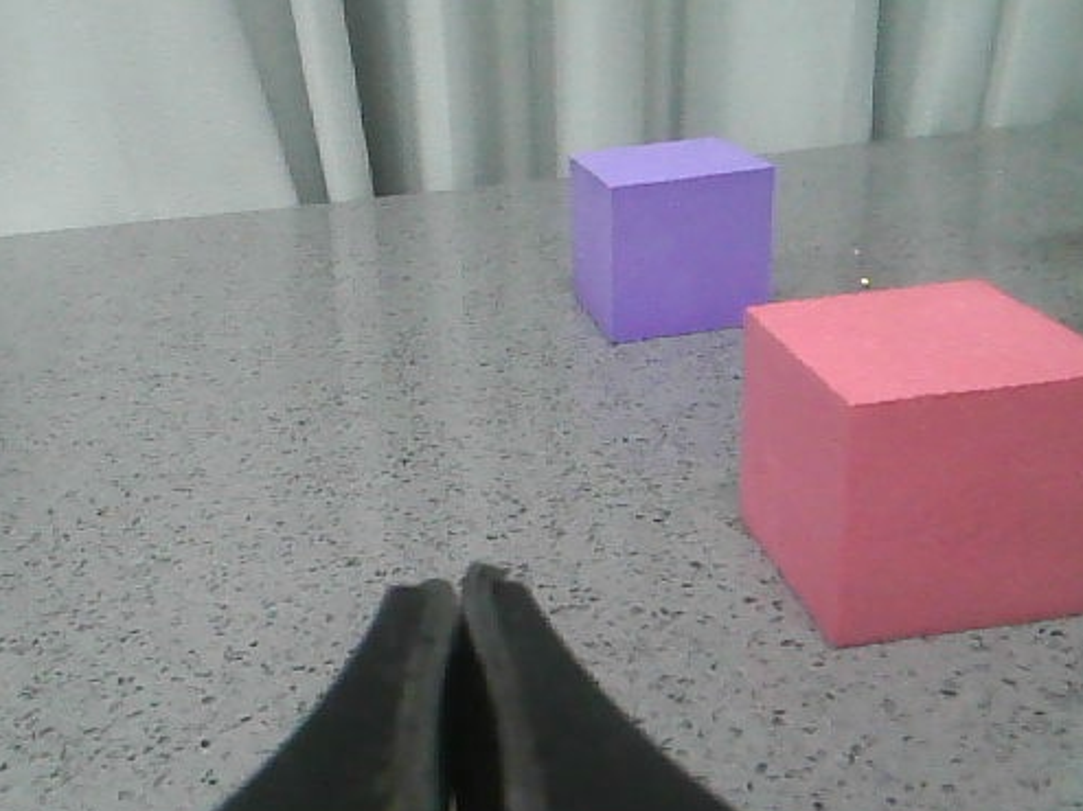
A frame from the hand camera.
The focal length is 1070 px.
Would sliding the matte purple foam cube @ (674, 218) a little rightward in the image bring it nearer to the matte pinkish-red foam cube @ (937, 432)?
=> yes
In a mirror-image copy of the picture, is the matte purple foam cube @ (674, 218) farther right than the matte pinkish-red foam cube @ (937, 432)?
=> yes
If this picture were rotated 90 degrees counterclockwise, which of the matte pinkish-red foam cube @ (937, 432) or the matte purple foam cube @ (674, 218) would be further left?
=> the matte purple foam cube
